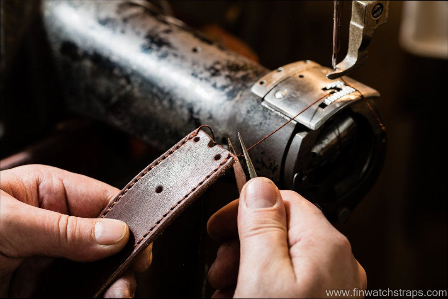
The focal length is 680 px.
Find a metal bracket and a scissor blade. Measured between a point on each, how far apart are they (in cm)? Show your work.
Metal bracket: pixel (306, 91), depth ≈ 34.1 cm
Scissor blade: pixel (237, 168), depth ≈ 31.7 cm
Gap across the image ≈ 5.2 cm
Depth gap = 34.1 − 31.7 = 2.4 cm
Straight-line distance = √(gap across the image² + depth gap²) = √(5.2² + 2.4²) = 5.7 cm
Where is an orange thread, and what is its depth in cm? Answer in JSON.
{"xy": [285, 124], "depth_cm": 33.7}
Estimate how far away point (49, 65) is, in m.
0.419
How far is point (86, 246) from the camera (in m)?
0.307
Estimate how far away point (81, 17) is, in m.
0.409
